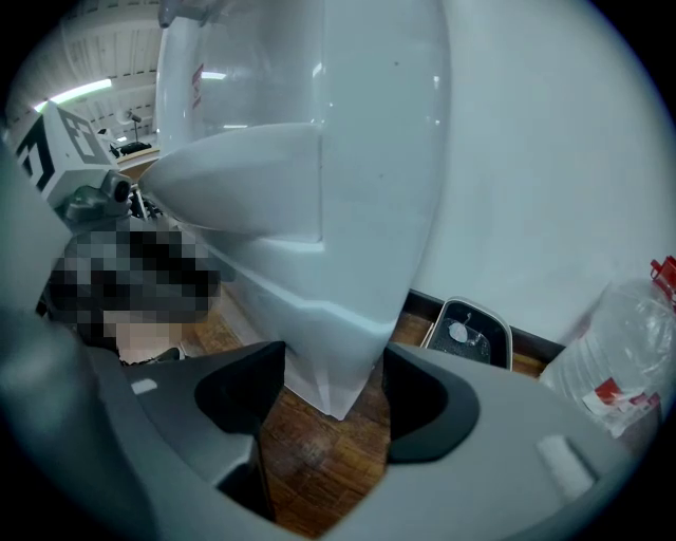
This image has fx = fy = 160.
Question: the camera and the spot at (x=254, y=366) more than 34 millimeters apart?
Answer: yes

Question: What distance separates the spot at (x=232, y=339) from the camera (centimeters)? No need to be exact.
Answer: Around 40 centimeters.

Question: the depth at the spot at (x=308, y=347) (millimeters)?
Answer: Roughly 82 millimeters from the viewpoint.

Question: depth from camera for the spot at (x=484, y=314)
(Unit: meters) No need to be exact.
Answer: Maybe 0.27 meters.

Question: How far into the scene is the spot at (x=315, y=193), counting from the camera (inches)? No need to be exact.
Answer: The camera is 2 inches from the spot at (x=315, y=193).

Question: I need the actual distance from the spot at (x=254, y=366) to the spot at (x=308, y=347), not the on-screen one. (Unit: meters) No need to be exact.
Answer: Somewhere around 0.03 meters.

